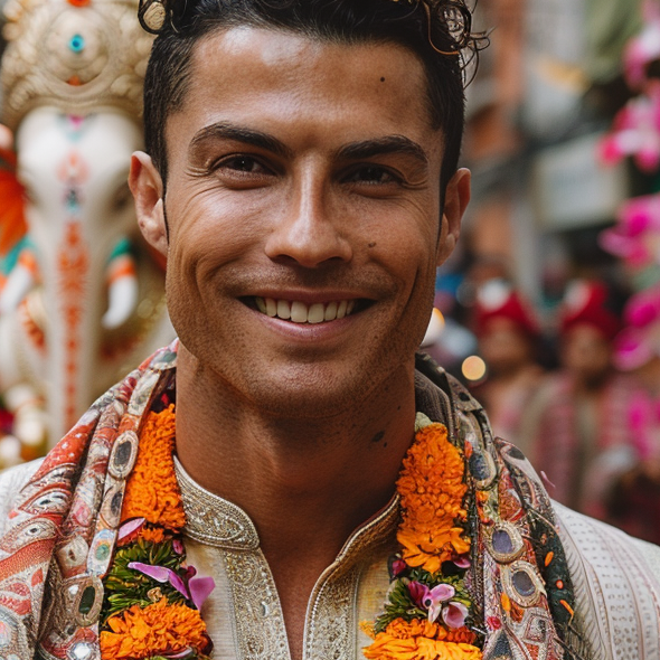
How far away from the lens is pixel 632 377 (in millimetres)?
6150

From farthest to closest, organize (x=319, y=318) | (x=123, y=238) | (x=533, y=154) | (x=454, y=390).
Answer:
(x=533, y=154) → (x=123, y=238) → (x=454, y=390) → (x=319, y=318)

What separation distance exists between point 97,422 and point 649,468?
3.70 metres

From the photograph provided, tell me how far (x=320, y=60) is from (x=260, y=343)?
0.38 metres

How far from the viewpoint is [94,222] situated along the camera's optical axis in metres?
2.58

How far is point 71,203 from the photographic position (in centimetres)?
257

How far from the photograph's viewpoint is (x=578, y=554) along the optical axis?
176 cm

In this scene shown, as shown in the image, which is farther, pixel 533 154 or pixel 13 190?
pixel 533 154

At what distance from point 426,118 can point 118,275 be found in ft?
3.96

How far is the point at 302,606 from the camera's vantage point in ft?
5.72

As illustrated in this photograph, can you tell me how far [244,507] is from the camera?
1747 millimetres

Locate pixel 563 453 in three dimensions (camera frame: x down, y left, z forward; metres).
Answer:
(0.62, -1.17, 5.98)

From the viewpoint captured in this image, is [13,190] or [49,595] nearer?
[49,595]

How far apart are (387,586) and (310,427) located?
0.30 metres

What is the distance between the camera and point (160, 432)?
183cm

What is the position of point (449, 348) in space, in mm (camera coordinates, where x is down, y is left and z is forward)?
(120, -756, 7570)

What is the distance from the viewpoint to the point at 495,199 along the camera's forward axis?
22411mm

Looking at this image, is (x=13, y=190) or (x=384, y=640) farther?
(x=13, y=190)

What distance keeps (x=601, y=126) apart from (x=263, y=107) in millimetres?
14886

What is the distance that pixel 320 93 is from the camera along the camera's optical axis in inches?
62.3

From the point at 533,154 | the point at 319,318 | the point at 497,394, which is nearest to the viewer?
the point at 319,318

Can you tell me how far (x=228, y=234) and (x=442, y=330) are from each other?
5.41 meters

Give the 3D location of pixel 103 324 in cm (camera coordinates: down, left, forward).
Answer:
(-1, 51, 264)
